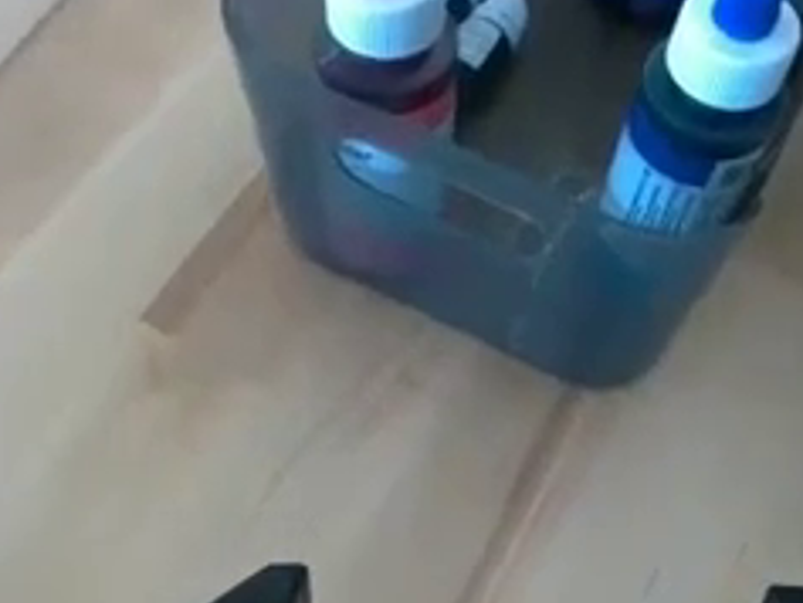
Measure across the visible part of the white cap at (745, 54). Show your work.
Physical span ≈ 2.8 cm
Edge pixels: (674, 27), (788, 71)
Span in pixels = √((788 - 674)² + (71 - 27)²) = 122 px
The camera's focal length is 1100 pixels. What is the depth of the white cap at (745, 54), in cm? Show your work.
Depth = focal length · physical span / span in pixels = 1100 · 2.8 / 122 = 25.2 cm
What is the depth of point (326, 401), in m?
0.315
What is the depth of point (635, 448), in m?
0.316
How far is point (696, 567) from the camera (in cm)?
30.0
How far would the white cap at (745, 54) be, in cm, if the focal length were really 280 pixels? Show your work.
Depth = focal length · physical span / span in pixels = 280 · 2.8 / 122 = 6.4 cm
